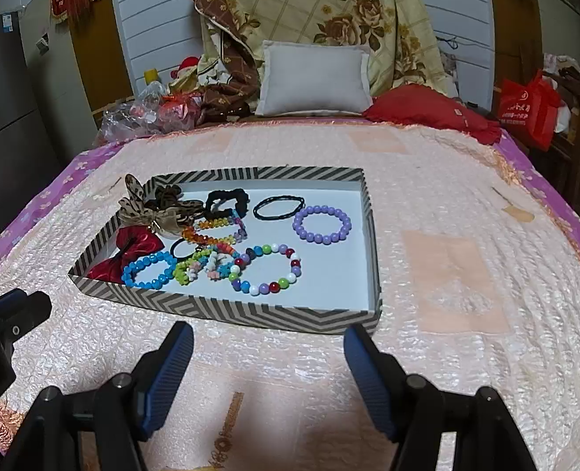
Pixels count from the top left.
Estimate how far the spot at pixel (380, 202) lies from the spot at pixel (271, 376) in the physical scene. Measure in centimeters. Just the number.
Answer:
26.1
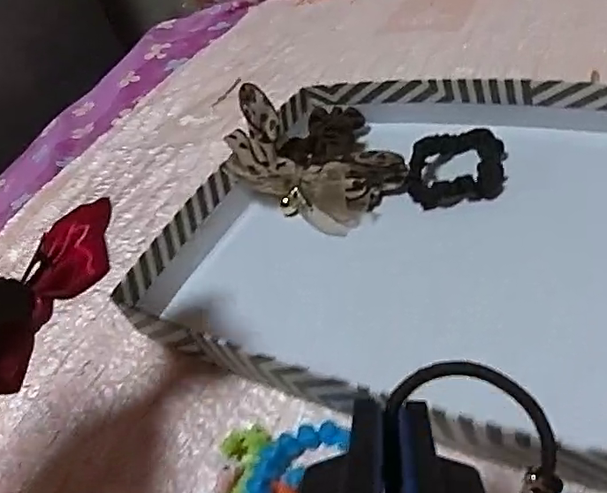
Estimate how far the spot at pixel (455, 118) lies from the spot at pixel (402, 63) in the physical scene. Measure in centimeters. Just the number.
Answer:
14.9
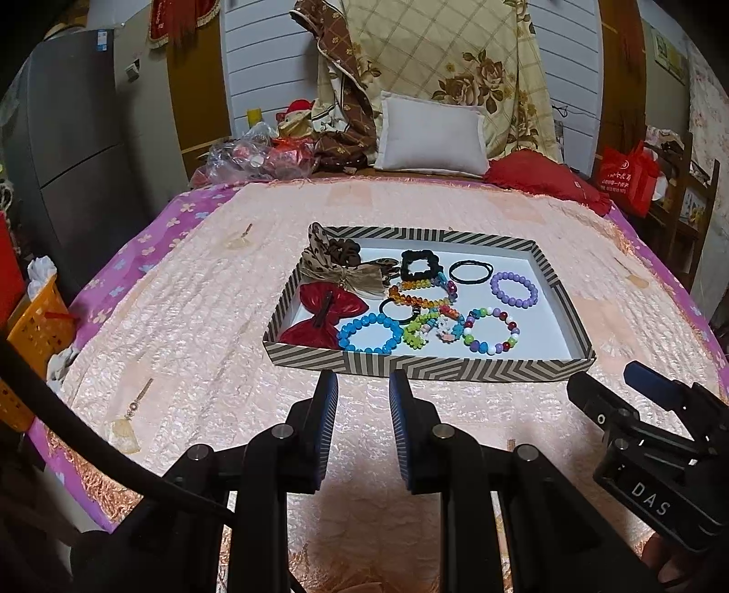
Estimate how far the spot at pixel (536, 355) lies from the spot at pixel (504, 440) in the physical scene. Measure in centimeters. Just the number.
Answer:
10.7
